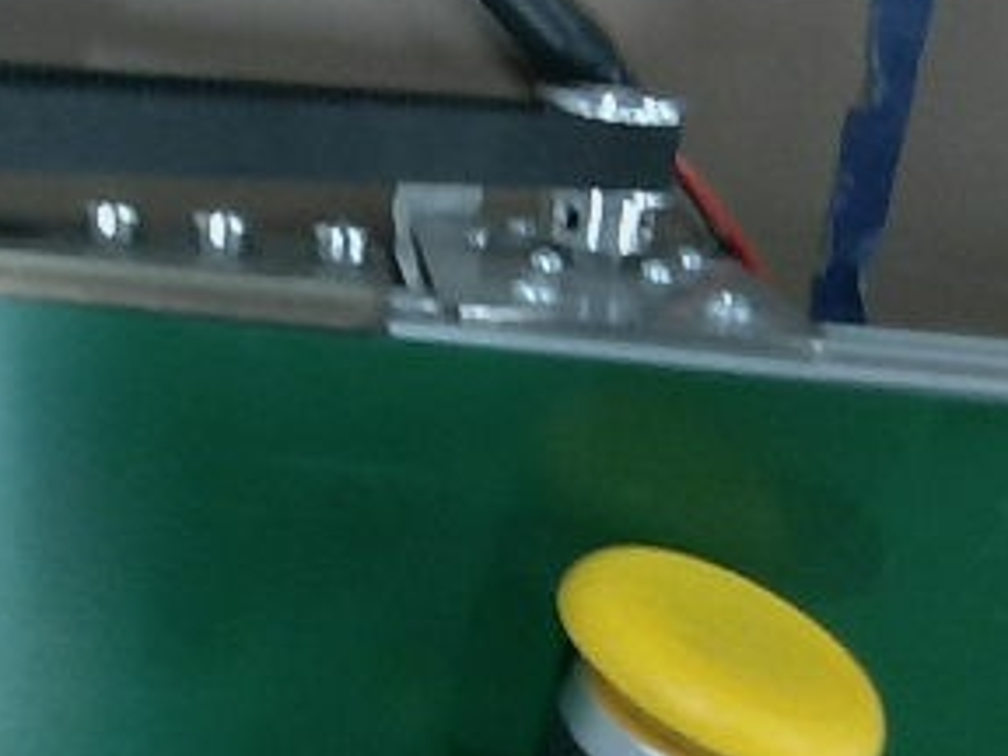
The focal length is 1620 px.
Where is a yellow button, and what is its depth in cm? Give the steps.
Location: (726, 670)
Edges: (561, 592), (880, 751)
Size in the image = √((880 − 561)² + (751 − 592)²) = 356 px
Actual size ≈ 4.1 cm
Distance from the camera = focal length × actual size ÷ size in the image = 1620 × 4.1 ÷ 356 = 18.7 cm
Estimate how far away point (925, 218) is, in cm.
26.8
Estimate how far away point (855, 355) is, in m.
0.203
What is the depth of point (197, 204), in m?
0.215
